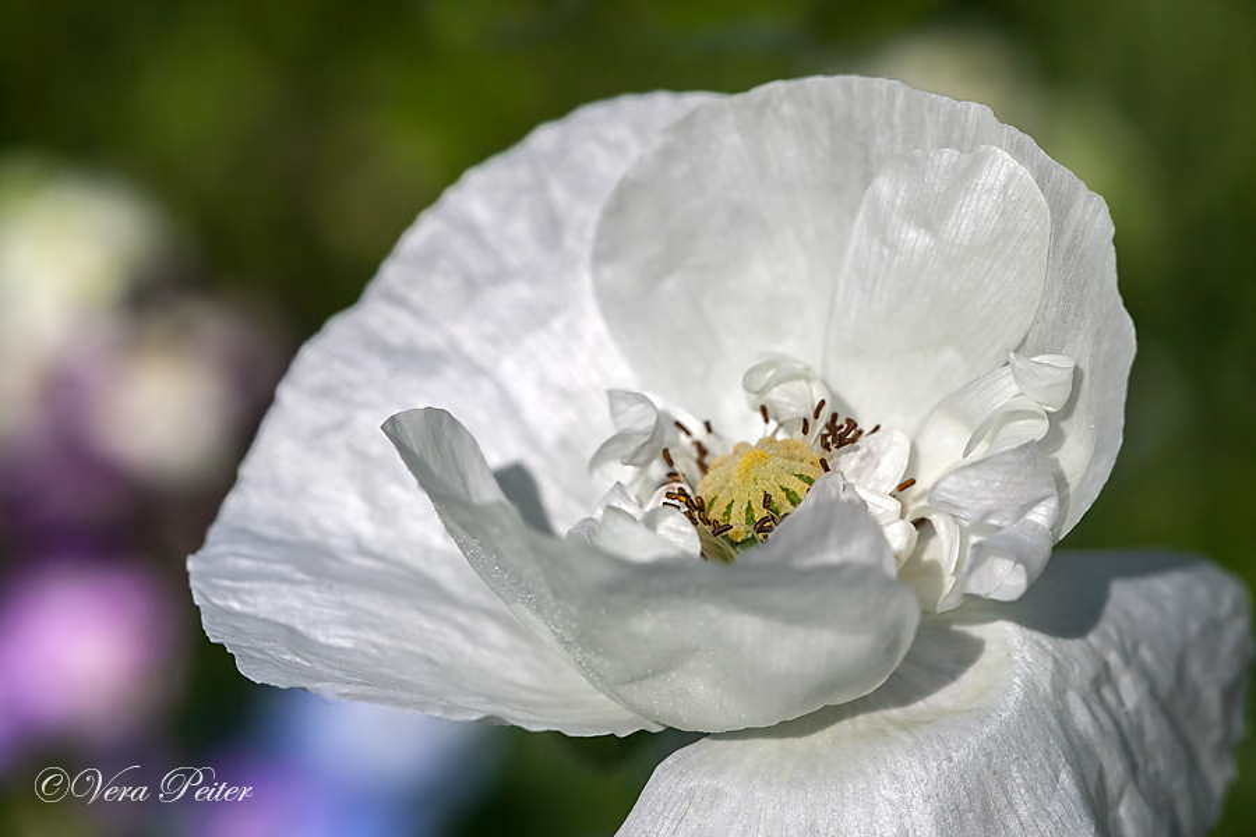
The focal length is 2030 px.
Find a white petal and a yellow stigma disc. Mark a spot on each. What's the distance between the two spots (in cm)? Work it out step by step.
White petal: at (345, 486), depth ≈ 20.4 cm
Yellow stigma disc: at (758, 483), depth ≈ 19.0 cm
Gap in the image plane ≈ 4.0 cm
Depth gap = 20.4 - 19.0 = 1.4 cm
Total distance = sqrt(gap in the image plane^2 + depth gap^2) = sqrt(4.0^2 + 1.4^2) = 4.2 cm
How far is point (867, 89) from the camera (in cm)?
18.5
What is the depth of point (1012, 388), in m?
0.18
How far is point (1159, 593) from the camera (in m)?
0.19
